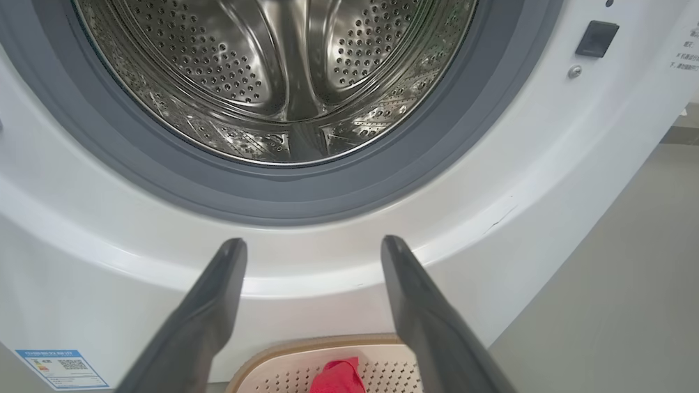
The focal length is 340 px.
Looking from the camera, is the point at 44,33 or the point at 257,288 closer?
the point at 44,33

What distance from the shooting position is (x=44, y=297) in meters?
0.28

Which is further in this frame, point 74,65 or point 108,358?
point 108,358

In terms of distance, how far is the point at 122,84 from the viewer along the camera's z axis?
0.866 feet

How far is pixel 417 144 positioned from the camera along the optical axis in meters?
0.30

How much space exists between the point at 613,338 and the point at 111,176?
0.89 meters

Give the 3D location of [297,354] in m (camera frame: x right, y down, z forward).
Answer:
(-0.060, 0.185, 0.380)

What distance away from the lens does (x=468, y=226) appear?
317mm

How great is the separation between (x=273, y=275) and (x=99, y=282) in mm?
165

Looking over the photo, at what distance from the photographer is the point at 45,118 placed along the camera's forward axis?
0.698 feet

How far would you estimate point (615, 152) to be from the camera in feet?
0.88

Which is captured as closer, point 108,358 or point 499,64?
point 499,64

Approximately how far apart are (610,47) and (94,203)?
0.40m

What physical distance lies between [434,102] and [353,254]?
159mm

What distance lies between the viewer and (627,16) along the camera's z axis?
8.99 inches

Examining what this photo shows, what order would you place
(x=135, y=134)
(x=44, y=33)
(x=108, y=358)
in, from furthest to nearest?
(x=108, y=358), (x=135, y=134), (x=44, y=33)

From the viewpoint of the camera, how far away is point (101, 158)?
0.24 meters

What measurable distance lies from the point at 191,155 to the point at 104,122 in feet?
0.25

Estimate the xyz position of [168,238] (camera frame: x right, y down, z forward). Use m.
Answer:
(-0.166, 0.038, 0.291)

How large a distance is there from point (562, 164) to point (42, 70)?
0.38 metres

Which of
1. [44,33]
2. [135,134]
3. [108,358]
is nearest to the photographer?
[44,33]

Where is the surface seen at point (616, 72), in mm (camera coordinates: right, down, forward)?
(184, -86, 247)

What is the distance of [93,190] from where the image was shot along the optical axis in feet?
0.82
